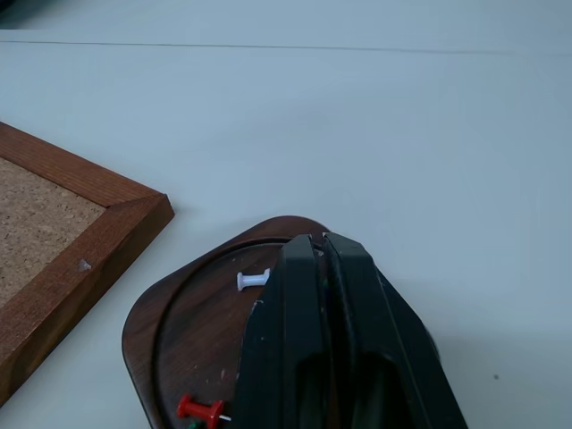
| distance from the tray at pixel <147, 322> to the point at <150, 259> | 35mm |
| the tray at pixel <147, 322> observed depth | 125mm |
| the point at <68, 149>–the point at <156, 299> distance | 121mm |
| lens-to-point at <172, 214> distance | 166mm |
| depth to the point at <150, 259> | 153mm |
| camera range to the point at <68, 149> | 197mm |
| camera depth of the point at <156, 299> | 130mm |
